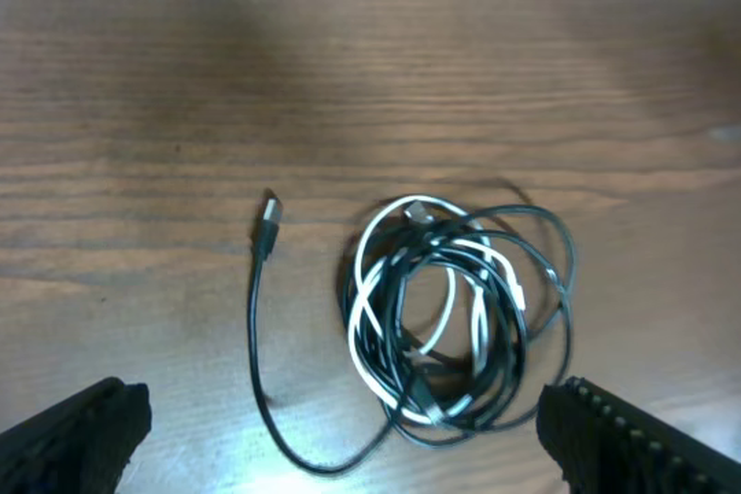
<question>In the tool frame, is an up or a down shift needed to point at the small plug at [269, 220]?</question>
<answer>down</answer>
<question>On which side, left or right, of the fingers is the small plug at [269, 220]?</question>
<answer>left</answer>
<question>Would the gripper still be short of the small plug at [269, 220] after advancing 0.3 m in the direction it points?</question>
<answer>no</answer>
